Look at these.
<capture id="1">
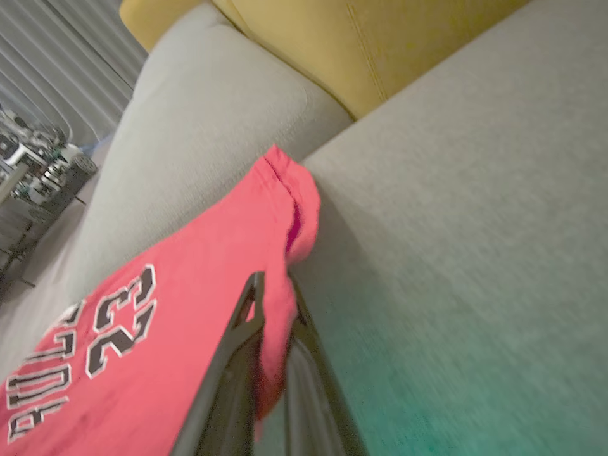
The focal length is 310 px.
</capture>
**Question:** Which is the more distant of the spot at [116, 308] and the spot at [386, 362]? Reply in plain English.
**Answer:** The farther one is the spot at [116, 308].

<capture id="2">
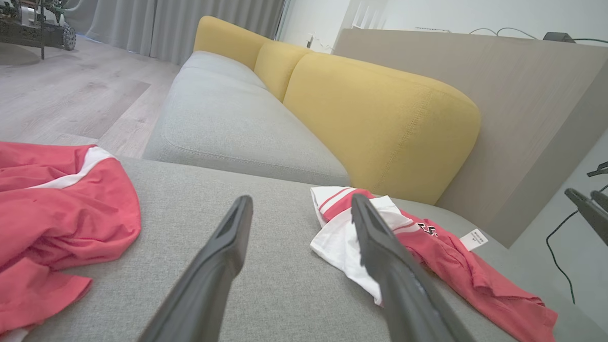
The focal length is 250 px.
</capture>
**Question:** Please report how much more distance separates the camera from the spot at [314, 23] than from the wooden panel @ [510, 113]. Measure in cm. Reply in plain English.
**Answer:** Just about 147.9cm.

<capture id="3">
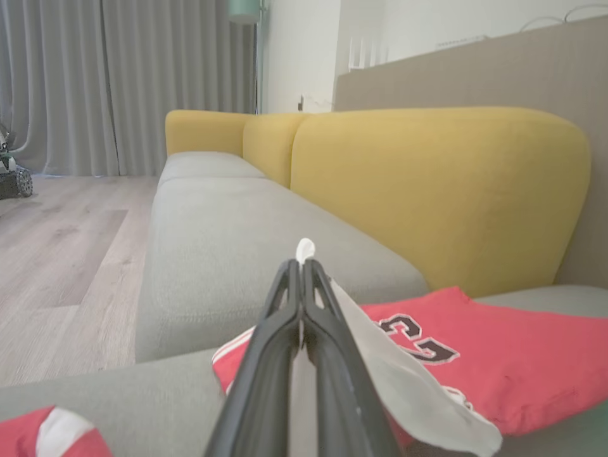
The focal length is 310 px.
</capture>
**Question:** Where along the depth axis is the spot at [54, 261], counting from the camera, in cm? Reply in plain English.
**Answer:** The spot at [54, 261] sits about 127.7cm away.

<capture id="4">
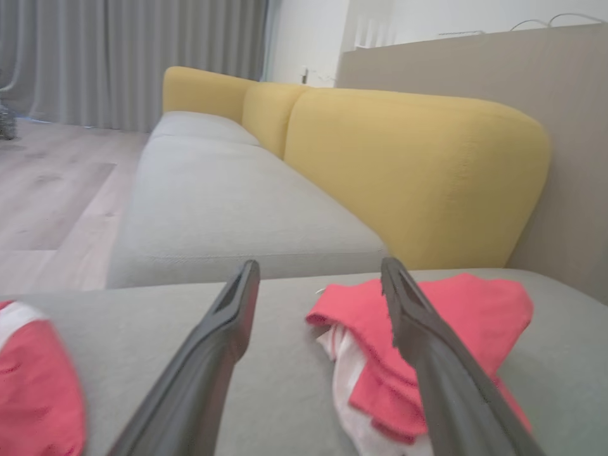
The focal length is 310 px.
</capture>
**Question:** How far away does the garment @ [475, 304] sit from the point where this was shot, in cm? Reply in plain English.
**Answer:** Around 25.0cm.

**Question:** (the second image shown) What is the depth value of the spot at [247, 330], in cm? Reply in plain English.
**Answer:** Close to 19.7cm.

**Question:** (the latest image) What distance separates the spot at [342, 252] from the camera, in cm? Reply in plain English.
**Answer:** It's roughly 62.7cm from the lens.

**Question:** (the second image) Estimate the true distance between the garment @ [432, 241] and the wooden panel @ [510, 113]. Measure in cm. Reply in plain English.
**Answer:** That's roughly 66.5cm.

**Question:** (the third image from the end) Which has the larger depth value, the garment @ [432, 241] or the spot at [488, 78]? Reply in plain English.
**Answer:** The spot at [488, 78] lies farther out.

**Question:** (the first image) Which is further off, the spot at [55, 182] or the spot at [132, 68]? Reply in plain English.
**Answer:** I'd go with the spot at [132, 68].

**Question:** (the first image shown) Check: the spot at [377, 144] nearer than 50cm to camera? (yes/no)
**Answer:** yes

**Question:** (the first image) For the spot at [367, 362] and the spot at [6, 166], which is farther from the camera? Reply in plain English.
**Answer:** The spot at [6, 166] is deeper.

